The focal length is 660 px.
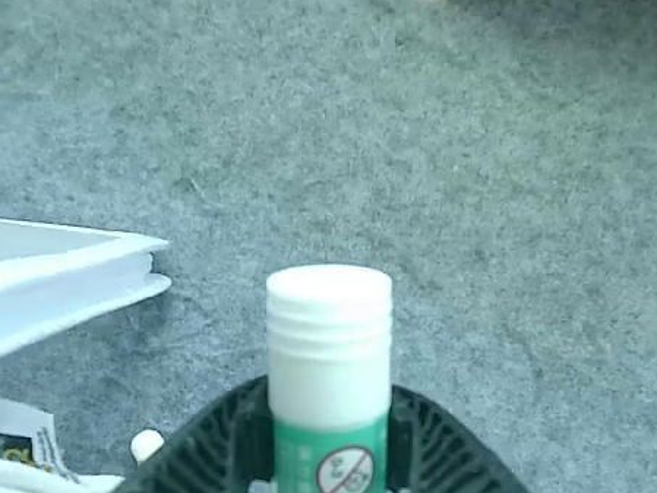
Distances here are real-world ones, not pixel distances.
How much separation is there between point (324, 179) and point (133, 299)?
3.55 inches

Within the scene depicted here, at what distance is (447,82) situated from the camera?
0.960 feet

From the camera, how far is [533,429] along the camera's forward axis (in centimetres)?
23.9

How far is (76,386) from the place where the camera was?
253 mm

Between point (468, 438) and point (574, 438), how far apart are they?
0.151 m

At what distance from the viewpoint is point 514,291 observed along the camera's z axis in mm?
256

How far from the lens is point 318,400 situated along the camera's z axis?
0.366ft

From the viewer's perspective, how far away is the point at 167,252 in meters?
0.272

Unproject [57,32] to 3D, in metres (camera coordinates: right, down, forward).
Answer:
(-0.124, -0.098, 0.316)

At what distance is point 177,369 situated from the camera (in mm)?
254

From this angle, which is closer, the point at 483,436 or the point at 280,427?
the point at 280,427

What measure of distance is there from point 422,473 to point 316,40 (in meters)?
0.243

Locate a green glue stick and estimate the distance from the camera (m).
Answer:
[328,347], 0.111 m

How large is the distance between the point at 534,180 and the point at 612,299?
0.190 ft

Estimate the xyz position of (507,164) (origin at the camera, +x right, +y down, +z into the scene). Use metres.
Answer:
(0.075, -0.035, 0.276)

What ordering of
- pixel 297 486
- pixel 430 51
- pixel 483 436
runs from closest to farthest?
1. pixel 297 486
2. pixel 483 436
3. pixel 430 51

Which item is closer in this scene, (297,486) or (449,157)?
(297,486)

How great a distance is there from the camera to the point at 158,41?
12.23 inches
